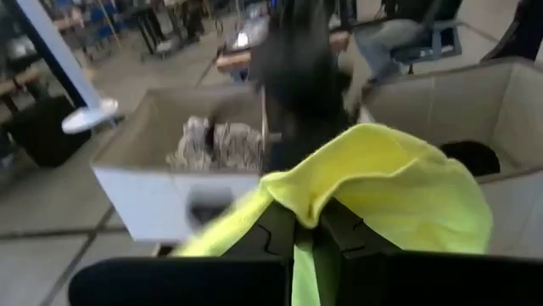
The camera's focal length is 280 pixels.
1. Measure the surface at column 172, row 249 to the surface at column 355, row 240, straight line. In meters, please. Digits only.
0.595
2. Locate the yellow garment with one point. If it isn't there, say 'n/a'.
column 307, row 223
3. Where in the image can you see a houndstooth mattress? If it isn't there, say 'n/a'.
n/a
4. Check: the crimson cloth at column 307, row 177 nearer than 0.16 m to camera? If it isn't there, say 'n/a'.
n/a
